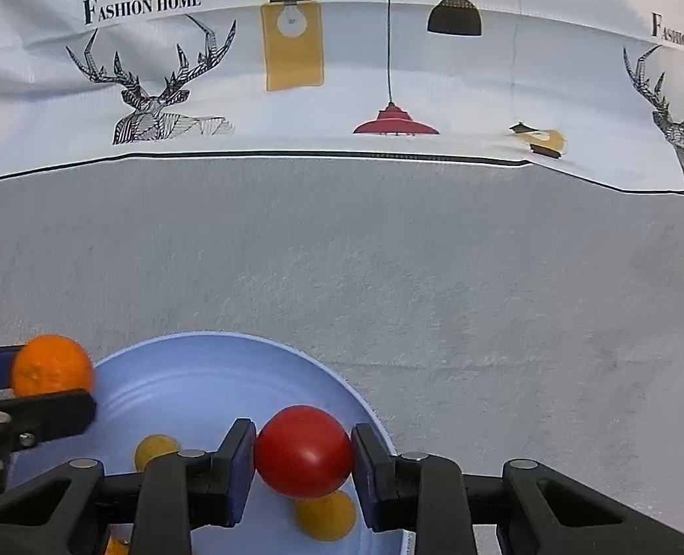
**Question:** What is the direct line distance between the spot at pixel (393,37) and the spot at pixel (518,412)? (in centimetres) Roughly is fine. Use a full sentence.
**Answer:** The segment joining the spot at pixel (393,37) and the spot at pixel (518,412) has a length of 39 centimetres.

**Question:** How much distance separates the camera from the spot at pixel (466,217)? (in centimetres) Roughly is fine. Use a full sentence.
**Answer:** The distance between the lens and the spot at pixel (466,217) is 37 centimetres.

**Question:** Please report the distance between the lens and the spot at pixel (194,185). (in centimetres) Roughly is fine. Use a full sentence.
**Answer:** The camera depth at the spot at pixel (194,185) is 39 centimetres.

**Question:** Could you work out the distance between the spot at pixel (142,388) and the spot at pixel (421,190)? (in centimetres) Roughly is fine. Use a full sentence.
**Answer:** The distance from the spot at pixel (142,388) to the spot at pixel (421,190) is 26 centimetres.

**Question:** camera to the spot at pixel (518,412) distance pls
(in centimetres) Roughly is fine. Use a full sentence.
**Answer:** The camera sees the spot at pixel (518,412) at a depth of 26 centimetres.

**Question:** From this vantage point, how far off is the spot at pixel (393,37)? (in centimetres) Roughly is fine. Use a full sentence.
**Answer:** The image puts the spot at pixel (393,37) at a depth of 47 centimetres.

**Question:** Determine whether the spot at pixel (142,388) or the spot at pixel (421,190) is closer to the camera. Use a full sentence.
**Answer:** Between the spot at pixel (421,190) and the spot at pixel (142,388), the nearer to the camera turns out to be the spot at pixel (142,388).

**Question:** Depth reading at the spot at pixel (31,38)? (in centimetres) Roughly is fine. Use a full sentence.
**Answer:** The spot at pixel (31,38) lies at roughly 43 centimetres from the camera.

